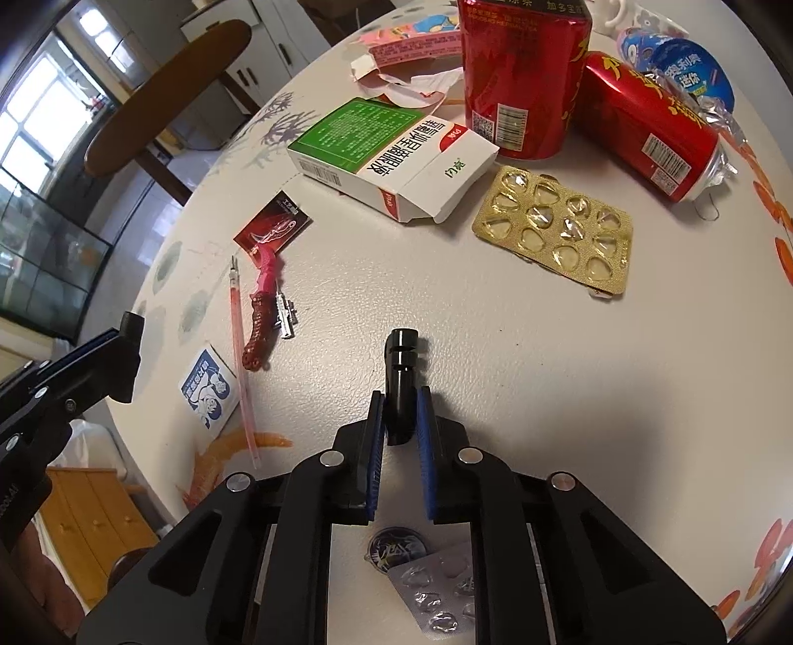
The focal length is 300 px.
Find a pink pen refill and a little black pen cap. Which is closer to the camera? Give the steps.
Pink pen refill: pixel (238, 327), depth ≈ 15.7 cm
Little black pen cap: pixel (403, 364), depth ≈ 12.4 cm
Depths: 12.4 < 15.7
Closer: little black pen cap
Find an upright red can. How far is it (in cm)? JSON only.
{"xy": [521, 74], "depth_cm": 9.4}
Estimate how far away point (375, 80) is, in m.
0.188
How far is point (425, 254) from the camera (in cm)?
14.8
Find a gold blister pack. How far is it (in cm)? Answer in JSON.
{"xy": [554, 230], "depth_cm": 13.8}
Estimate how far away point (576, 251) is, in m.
0.133
